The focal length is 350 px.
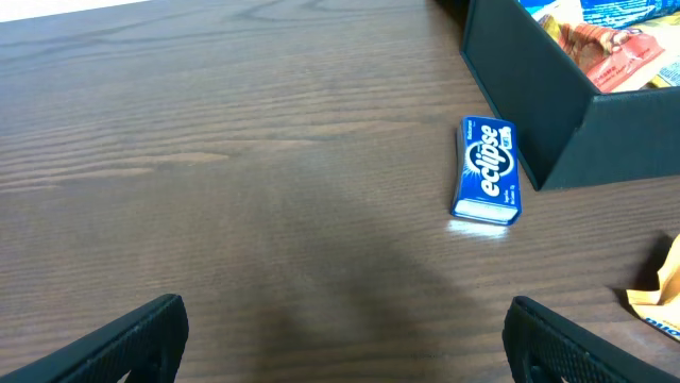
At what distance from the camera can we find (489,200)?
210mm

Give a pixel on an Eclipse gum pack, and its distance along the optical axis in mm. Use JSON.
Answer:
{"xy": [488, 169], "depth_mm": 222}

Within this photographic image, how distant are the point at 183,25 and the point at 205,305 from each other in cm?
37.7

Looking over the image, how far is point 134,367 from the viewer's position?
0.243 ft

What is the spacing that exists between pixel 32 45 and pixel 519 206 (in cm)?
57.5

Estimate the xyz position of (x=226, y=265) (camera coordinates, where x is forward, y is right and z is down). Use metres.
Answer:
(0.220, -0.074, 0.047)

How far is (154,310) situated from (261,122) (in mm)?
240

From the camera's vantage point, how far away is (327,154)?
273mm

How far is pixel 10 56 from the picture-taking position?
412 millimetres

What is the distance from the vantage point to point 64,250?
23.5cm

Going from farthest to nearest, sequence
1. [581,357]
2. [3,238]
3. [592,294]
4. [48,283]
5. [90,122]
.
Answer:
[90,122] → [3,238] → [48,283] → [592,294] → [581,357]

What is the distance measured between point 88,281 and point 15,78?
0.318 metres

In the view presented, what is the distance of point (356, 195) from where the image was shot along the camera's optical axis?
0.247m

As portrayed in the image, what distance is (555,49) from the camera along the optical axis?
0.203 m

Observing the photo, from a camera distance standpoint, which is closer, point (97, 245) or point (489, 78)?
point (97, 245)

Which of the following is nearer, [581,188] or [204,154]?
[581,188]

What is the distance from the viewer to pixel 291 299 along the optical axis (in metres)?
0.203

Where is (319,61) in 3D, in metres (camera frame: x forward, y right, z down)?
(0.357, -0.025, -0.135)
